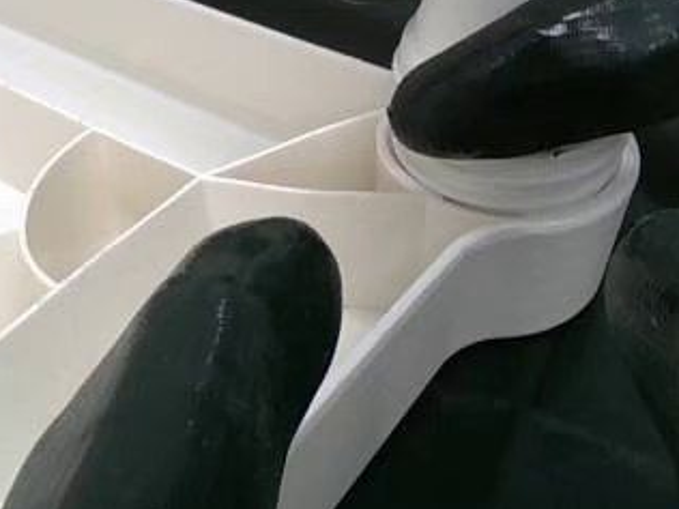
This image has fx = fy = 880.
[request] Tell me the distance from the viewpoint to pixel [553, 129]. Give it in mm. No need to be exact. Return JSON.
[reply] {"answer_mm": 137}
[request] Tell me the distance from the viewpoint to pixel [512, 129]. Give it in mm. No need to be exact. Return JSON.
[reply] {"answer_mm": 138}
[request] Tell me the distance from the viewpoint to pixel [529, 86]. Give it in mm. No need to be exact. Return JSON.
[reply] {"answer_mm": 133}
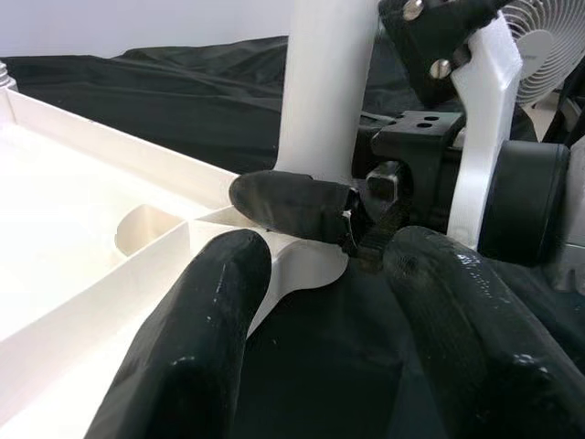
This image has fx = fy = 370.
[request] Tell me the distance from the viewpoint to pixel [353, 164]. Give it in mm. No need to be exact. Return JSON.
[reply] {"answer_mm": 168}
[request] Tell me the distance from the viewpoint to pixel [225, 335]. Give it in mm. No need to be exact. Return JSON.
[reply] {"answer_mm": 63}
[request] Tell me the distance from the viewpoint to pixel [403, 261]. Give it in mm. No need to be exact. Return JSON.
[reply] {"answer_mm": 85}
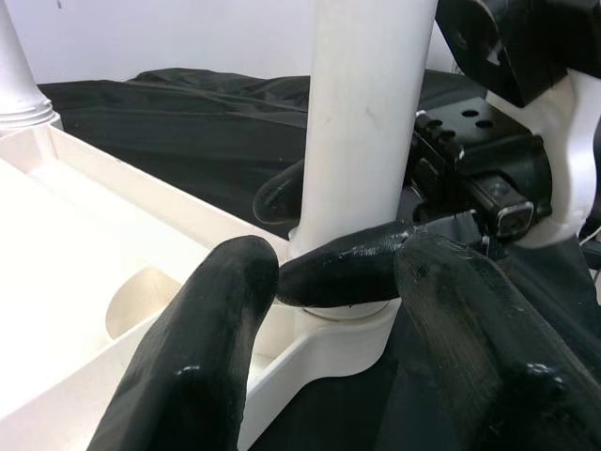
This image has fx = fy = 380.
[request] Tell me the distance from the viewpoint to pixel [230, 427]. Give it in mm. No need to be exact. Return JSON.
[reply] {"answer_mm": 64}
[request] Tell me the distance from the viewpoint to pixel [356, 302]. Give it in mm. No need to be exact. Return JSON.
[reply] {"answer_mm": 124}
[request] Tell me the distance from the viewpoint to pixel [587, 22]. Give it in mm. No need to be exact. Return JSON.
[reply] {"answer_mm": 93}
